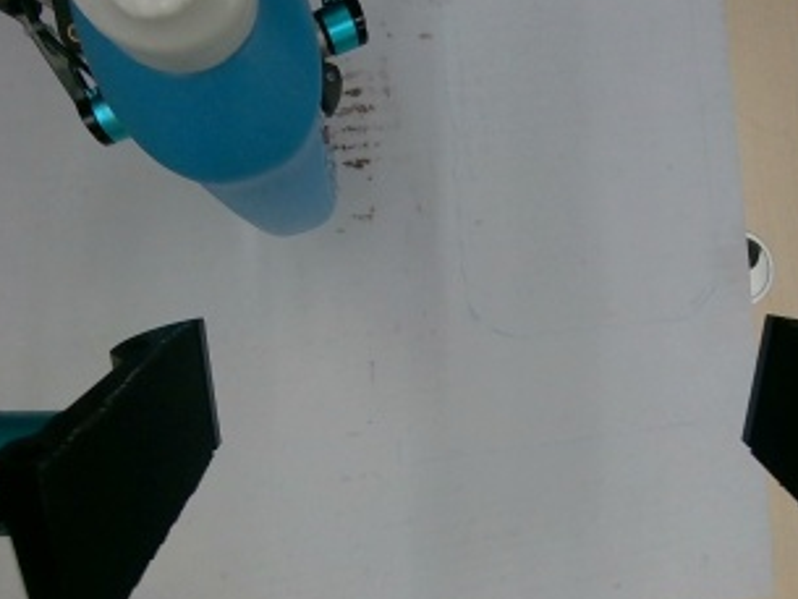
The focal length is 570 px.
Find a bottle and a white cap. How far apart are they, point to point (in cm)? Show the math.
Bottle: pixel (205, 56), depth ≈ 11.4 cm
White cap: pixel (181, 30), depth ≈ 10.5 cm
Offset across the image ≈ 0.1 cm
Depth offset = 11.4 - 10.5 = 0.9 cm
Total distance = √(offset across the image² + depth offset²) = √(0.1² + 0.9²) = 0.9 cm
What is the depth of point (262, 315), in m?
0.345
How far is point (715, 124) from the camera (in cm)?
39.2
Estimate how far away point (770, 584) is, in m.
0.376
